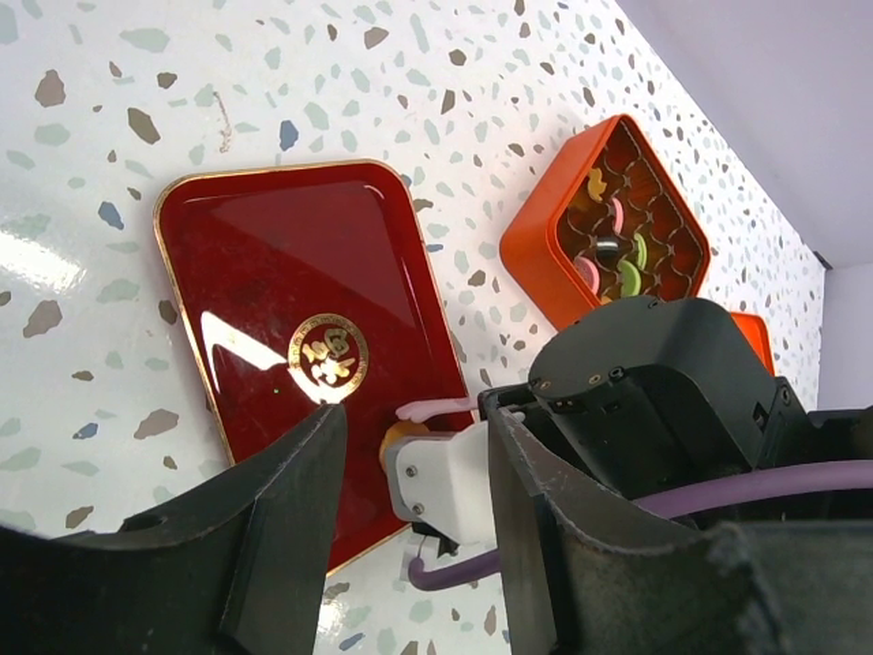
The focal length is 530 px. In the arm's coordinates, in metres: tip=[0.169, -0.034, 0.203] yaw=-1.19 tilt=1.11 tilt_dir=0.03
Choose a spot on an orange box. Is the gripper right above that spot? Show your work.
Orange box: pixel (574, 228)
Going straight down, the gripper lands at: (233, 418)
Error right in the image ~ 0.254 m
Error up in the image ~ 0.158 m
Image right, in the arm's axes = (cos(yaw), sin(yaw)) = (cos(-1.19), sin(-1.19)) = (0.372, -0.928)
Image up, in the arm's axes = (-sin(yaw), cos(yaw)) = (0.928, 0.372)
Move = error right * image right + error up * image up = 0.254 * (0.372, -0.928) + 0.158 * (0.928, 0.372) = (0.241, -0.177) m
Target = tip + move = (0.169, -0.034) + (0.241, -0.177) = (0.410, -0.211) m
Length of the move = sqrt(0.241**2 + (-0.177)**2) = 0.299 m
Lined up (within 0.02 m)? 0.299 >= 0.02, so no
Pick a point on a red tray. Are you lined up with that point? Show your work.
Red tray: pixel (298, 266)
Going straight down, the gripper lands at: (233, 418)
Error right in the image ~ 0.033 m
Error up in the image ~ 0.096 m
Image right, in the arm's axes = (cos(yaw), sin(yaw)) = (cos(-1.19), sin(-1.19)) = (0.372, -0.928)
Image up, in the arm's axes = (-sin(yaw), cos(yaw)) = (0.928, 0.372)
Move = error right * image right + error up * image up = 0.033 * (0.372, -0.928) + 0.096 * (0.928, 0.372) = (0.101, 0.005) m
Target = tip + move = (0.169, -0.034) + (0.101, 0.005) = (0.270, -0.029) m
Length of the move = sqrt(0.101**2 + 0.005**2) = 0.101 m
Lined up (within 0.02 m)? 0.101 >= 0.02, so no
